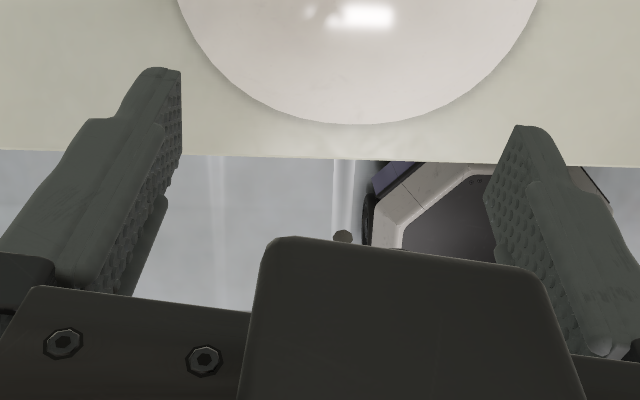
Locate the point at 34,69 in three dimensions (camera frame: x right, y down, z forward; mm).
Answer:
(-195, -89, 360)

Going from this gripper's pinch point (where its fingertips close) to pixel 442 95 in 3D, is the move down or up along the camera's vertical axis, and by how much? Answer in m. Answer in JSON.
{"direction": "up", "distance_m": 0.053}

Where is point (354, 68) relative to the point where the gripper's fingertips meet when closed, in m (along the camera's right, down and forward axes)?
(0.015, -0.066, 0.183)

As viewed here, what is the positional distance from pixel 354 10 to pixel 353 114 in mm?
72

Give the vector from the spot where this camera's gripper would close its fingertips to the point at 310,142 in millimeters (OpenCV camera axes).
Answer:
(-14, -23, 226)

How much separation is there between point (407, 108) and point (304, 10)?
0.10 meters

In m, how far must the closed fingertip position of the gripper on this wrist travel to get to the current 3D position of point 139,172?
0.07

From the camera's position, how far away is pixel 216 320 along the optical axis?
73 millimetres

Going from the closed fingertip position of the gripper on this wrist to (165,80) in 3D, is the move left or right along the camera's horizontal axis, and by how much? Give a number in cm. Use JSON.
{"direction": "left", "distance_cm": 4.8}

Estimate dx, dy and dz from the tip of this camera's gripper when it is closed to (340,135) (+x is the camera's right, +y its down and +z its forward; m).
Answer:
(0.008, -0.028, 0.224)

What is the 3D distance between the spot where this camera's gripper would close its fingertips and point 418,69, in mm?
207

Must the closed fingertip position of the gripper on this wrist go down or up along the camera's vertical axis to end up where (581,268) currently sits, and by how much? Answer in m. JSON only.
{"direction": "down", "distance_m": 0.033}

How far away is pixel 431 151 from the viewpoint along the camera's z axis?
0.39 metres

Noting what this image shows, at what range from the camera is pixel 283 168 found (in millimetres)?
1236

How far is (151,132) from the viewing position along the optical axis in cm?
12.1

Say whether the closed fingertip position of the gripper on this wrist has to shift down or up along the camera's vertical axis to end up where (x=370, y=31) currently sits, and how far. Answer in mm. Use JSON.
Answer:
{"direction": "up", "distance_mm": 85}

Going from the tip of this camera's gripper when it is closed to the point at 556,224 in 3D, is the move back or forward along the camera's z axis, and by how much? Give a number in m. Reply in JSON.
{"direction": "back", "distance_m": 0.039}

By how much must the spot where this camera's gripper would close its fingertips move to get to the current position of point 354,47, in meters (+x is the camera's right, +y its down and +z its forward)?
(0.015, -0.077, 0.174)

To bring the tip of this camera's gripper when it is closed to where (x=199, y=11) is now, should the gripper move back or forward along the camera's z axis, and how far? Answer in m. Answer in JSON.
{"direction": "forward", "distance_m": 0.178}

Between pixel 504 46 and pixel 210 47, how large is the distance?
19.3cm
